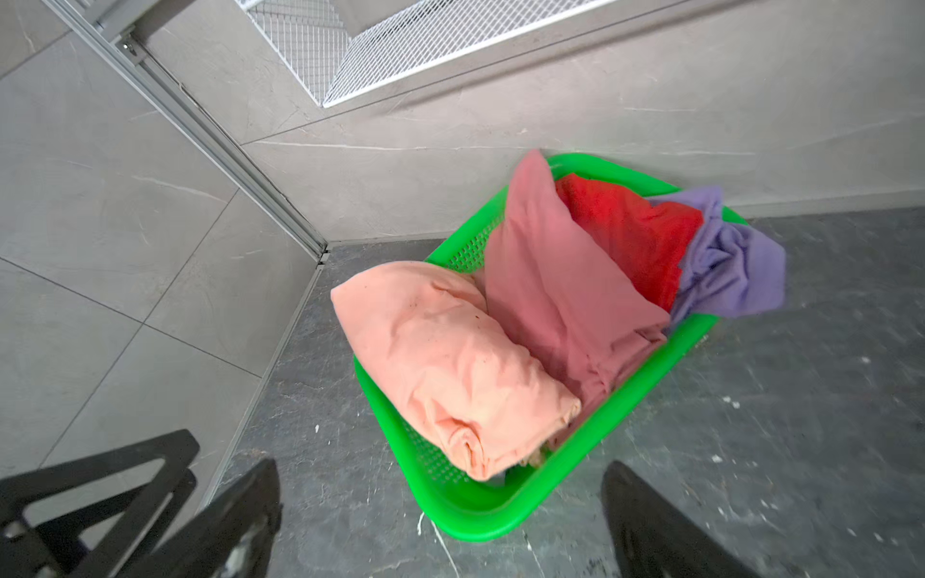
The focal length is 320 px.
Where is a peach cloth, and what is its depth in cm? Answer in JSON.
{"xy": [467, 386], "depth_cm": 29.1}
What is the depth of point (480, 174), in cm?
47.3
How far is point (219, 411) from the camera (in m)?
0.574
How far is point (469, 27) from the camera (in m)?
0.249
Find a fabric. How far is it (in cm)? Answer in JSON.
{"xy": [566, 306], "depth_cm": 29.6}
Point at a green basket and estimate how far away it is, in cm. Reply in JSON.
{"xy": [477, 510], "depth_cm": 27.3}
